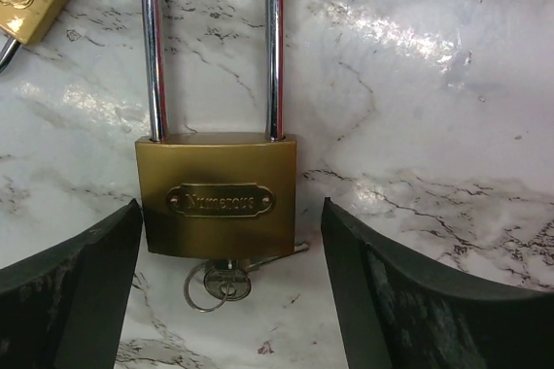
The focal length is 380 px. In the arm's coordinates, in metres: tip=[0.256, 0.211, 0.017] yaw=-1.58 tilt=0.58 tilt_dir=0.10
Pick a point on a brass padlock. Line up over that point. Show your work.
Brass padlock: pixel (218, 189)
Spot straight below the gripper: (230, 212)
Offset right in the picture ≈ -0.003 m
Offset up in the picture ≈ 0.014 m
Picture right, in the arm's axes = (cos(yaw), sin(yaw)) = (cos(-1.58), sin(-1.58)) = (-0.009, -1.000)
Picture up, in the arm's axes = (-sin(yaw), cos(yaw)) = (1.000, -0.009)
Move = offset right · picture right + offset up · picture up = -0.003 · (-0.009, -1.000) + 0.014 · (1.000, -0.009) = (0.014, 0.003) m
Target = tip + move = (0.256, 0.211) + (0.014, 0.003) = (0.270, 0.214) m
Distance to move = √(0.014² + 0.003²) = 0.014 m
Already lined up (within 0.02 m)? 0.014 < 0.02, so yes
